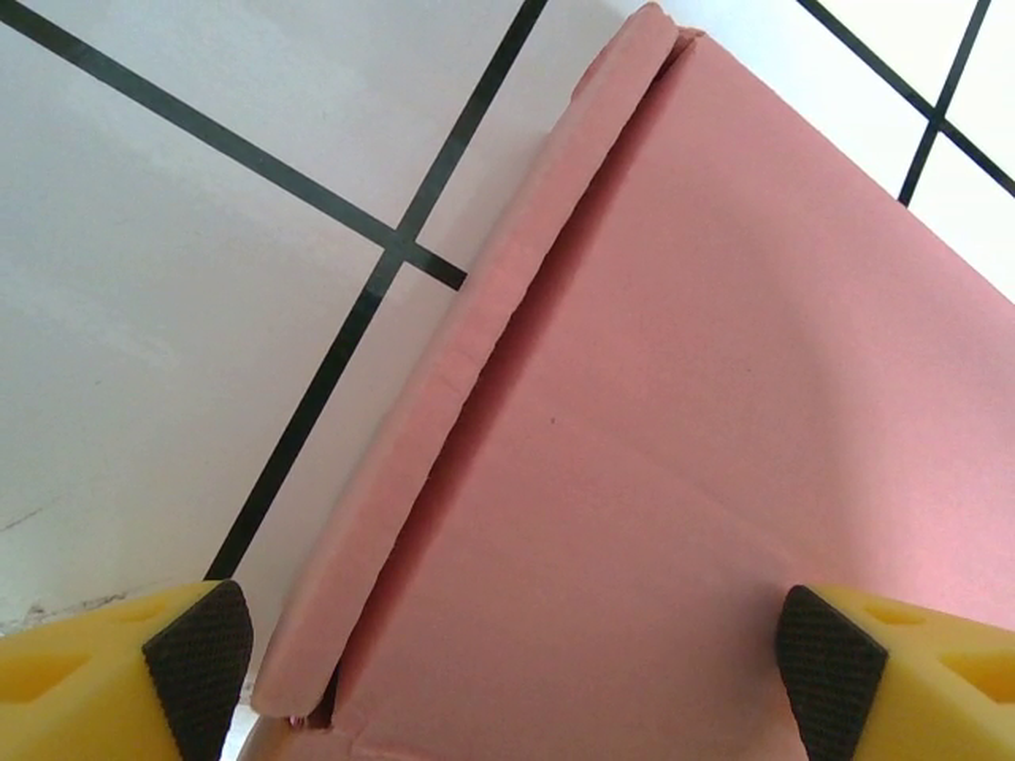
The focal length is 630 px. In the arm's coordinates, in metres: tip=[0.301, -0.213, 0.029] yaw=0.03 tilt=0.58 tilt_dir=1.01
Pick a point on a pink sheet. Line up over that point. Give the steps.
Pink sheet: pixel (741, 395)
Going straight down, the gripper lands at: (513, 612)
Offset right in the image ≈ 0.030 m
Offset up in the image ≈ 0.032 m
Image right, in the arm's axes = (cos(yaw), sin(yaw)) = (cos(0.03), sin(0.03)) = (1.000, 0.030)
Image up, in the arm's axes = (-sin(yaw), cos(yaw)) = (-0.030, 1.000)
Move = offset right * image right + offset up * image up = 0.030 * (1.000, 0.030) + 0.032 * (-0.030, 1.000) = (0.029, 0.033) m
Goal = tip + move = (0.301, -0.213) + (0.029, 0.033) = (0.330, -0.180) m
Length of the move = sqrt(0.029^2 + 0.033^2) = 0.044 m
Lined up already (within 0.02 m)? 0.044 >= 0.02, so no
